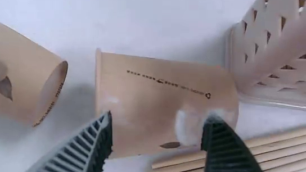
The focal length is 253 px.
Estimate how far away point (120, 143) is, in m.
0.14
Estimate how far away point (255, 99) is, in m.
0.20
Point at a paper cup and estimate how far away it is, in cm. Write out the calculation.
Pixel: (165, 100)
Edges: (95, 104), (238, 104)
Span in pixels = 238 - 95 = 143 px
Real span ≈ 8.4 cm
Distance from the camera = focal length * real span / span in pixels = 253 * 8.4 / 143 = 14.9 cm
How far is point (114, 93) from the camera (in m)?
0.14
